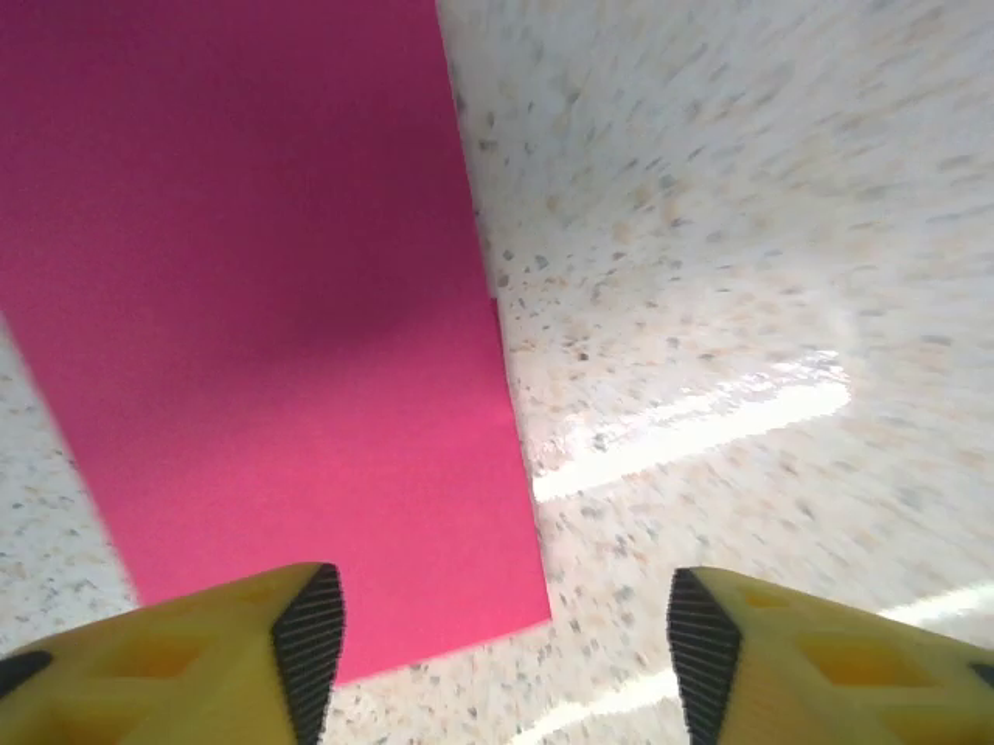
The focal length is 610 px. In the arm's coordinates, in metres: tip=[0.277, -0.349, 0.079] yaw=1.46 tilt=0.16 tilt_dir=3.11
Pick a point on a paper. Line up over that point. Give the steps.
Paper: pixel (264, 311)
Where the gripper would land: (510, 427)
Error right in the picture ≈ -0.061 m
Error up in the picture ≈ 0.030 m
Picture right, in the arm's axes = (cos(yaw), sin(yaw)) = (cos(1.46), sin(1.46)) = (0.111, 0.994)
Picture up, in the arm's axes = (-sin(yaw), cos(yaw)) = (-0.994, 0.111)
Move = error right * picture right + error up * picture up = -0.061 * (0.111, 0.994) + 0.030 * (-0.994, 0.111) = (-0.037, -0.057) m
New position = tip + move = (0.277, -0.349) + (-0.037, -0.057) = (0.240, -0.406) m
Distance to move = sqrt((-0.037)^2 + (-0.057)^2) = 0.068 m
Lined up before moving (within 0.02 m)? 0.068 >= 0.02, so no
